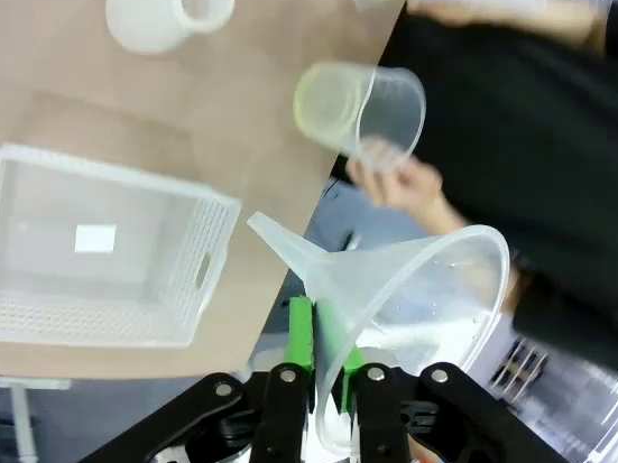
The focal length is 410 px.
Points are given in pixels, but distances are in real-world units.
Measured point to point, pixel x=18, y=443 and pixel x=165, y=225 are 126.1 cm apart.
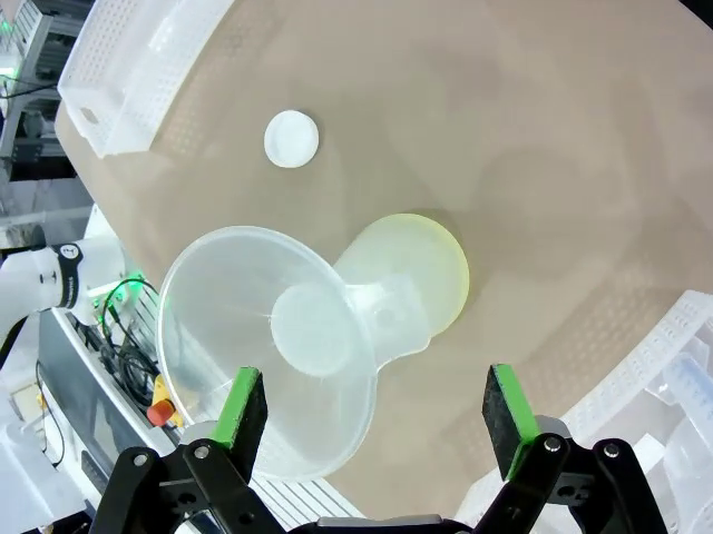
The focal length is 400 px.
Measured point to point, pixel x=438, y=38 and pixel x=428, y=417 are 33.6 cm apart.
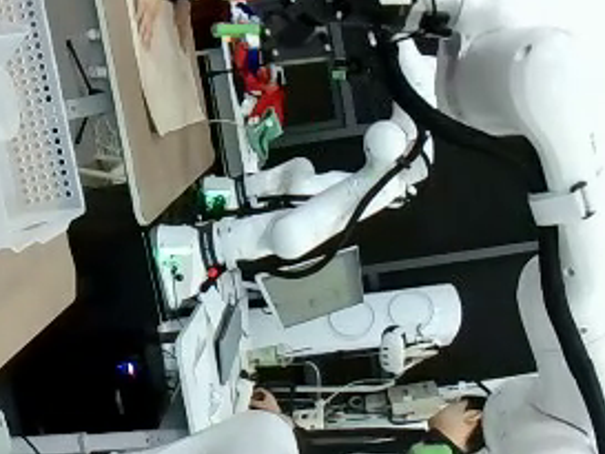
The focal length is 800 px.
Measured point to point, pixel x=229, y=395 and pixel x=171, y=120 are 84.0 cm apart.
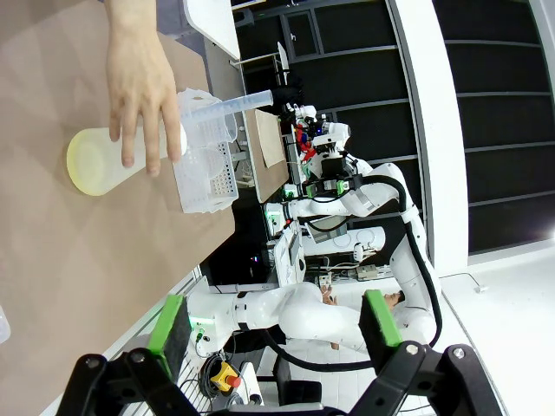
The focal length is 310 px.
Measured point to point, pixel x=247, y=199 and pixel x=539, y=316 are 370.4 cm apart.
